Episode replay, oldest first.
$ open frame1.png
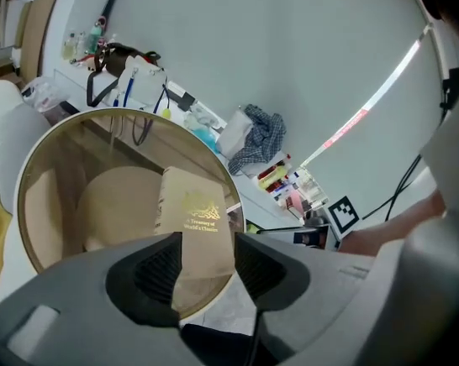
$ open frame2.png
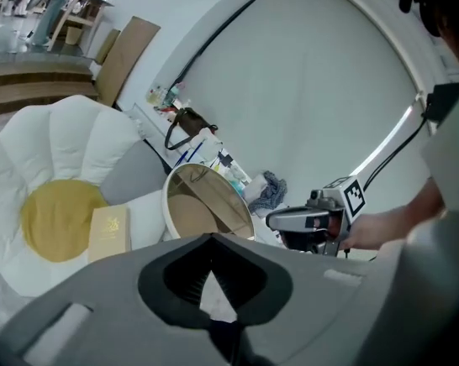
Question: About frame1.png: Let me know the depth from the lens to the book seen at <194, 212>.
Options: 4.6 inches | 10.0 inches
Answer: 10.0 inches

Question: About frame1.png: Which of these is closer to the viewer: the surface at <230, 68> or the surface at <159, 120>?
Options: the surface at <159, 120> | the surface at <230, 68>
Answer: the surface at <159, 120>

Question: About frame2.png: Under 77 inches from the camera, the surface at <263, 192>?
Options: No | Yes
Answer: Yes

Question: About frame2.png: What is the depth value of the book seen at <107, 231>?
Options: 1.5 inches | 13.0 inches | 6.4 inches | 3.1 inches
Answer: 13.0 inches

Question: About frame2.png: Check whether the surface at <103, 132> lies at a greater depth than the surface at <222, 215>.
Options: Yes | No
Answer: No

